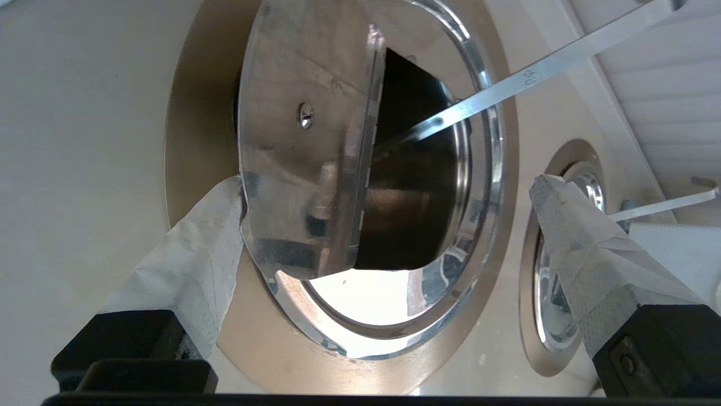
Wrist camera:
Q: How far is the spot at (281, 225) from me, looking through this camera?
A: 6.9 inches
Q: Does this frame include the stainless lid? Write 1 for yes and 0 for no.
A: 1
